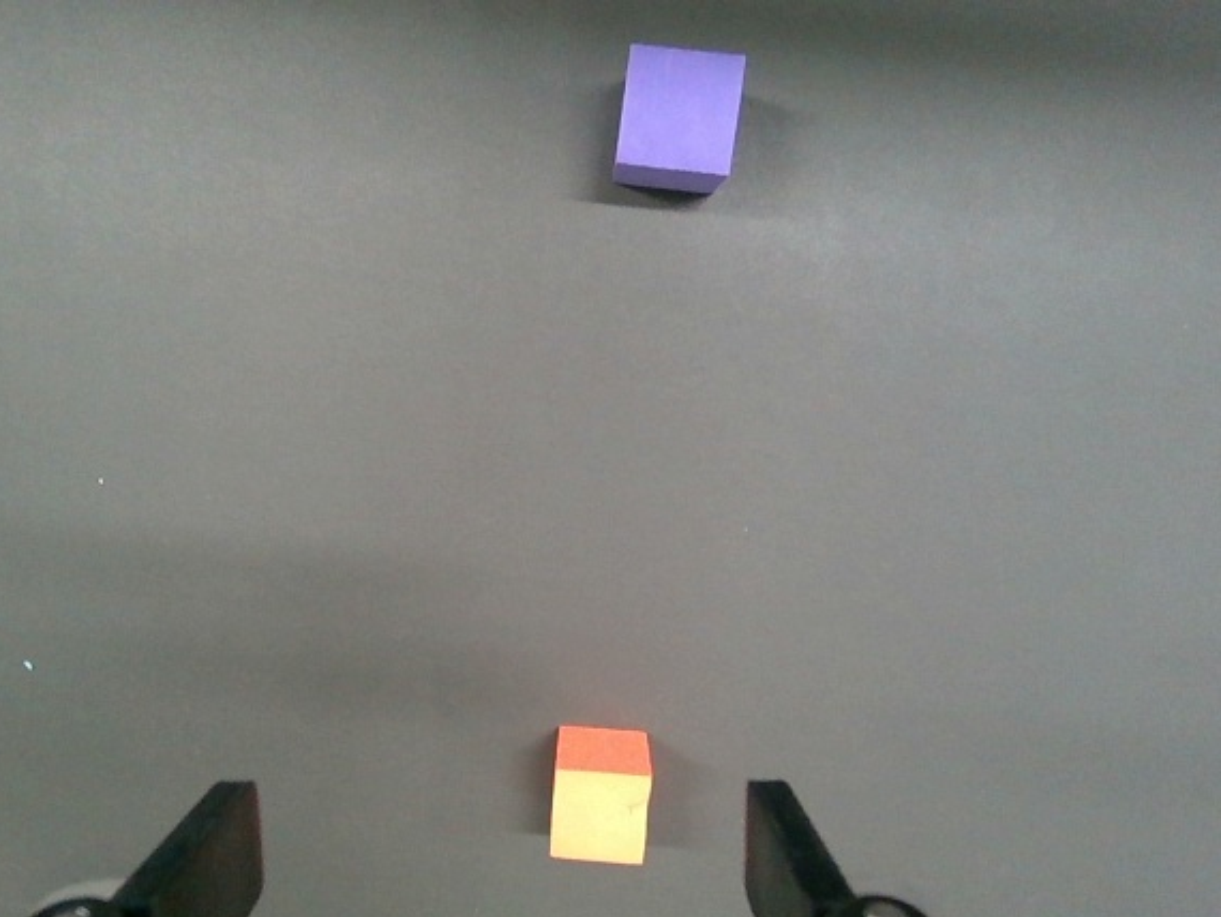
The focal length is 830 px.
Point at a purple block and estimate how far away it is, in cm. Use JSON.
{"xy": [680, 116], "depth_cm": 43.2}
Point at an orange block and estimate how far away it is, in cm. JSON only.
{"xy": [603, 795], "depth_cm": 51.5}
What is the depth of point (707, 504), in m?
0.534
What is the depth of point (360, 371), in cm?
52.9
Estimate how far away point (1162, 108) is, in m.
0.469
